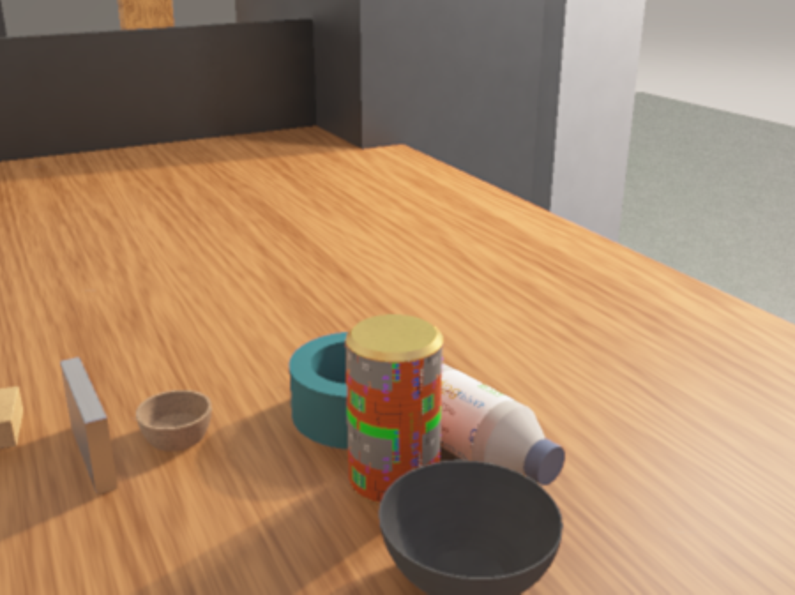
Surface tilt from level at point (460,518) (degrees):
47 deg
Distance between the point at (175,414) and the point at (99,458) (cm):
10.4 centimeters
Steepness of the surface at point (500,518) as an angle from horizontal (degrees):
51 deg
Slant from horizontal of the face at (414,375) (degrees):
90 deg
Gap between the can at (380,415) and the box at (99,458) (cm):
16.8 centimeters
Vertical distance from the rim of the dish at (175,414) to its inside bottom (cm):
1.9 centimeters
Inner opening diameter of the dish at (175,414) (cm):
5.5 centimeters
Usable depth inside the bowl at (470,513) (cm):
4.7 centimeters
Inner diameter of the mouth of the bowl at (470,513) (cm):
10.7 centimeters
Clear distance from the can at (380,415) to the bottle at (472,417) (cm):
0.8 centimeters
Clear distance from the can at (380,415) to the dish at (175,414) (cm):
12.1 centimeters
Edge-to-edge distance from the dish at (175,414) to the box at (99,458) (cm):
2.9 centimeters
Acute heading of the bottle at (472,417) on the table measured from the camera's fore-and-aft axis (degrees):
42 deg
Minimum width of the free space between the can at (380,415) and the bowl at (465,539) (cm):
2.1 centimeters
